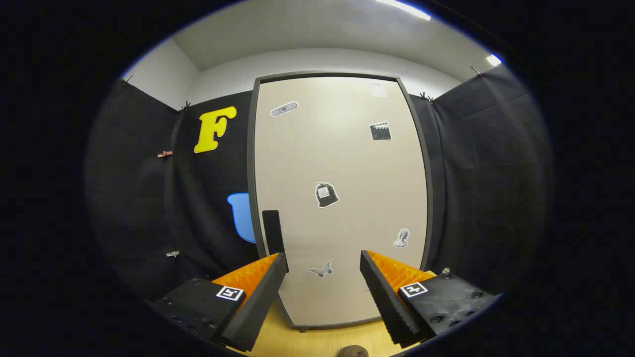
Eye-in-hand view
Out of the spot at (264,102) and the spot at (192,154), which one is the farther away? spot at (192,154)
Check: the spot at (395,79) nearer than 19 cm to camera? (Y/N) N
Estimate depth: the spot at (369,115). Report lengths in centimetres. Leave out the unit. 29.7
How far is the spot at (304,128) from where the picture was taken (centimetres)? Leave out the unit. 29.4
